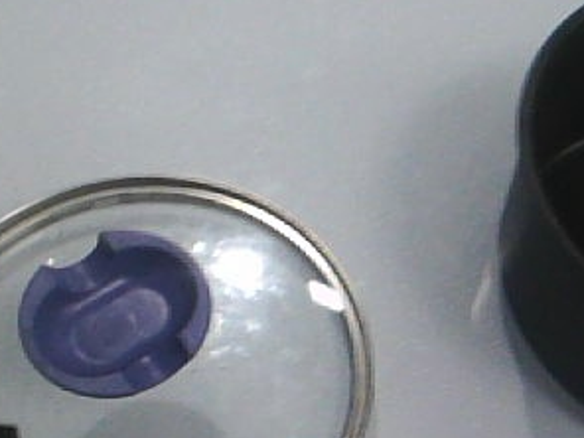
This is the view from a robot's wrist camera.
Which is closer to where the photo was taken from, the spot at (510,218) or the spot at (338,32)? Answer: the spot at (510,218)
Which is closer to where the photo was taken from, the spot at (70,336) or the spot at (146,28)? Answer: the spot at (70,336)
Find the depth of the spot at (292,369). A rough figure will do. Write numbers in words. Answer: thirty-six centimetres
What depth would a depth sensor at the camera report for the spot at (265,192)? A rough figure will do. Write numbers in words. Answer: forty-one centimetres
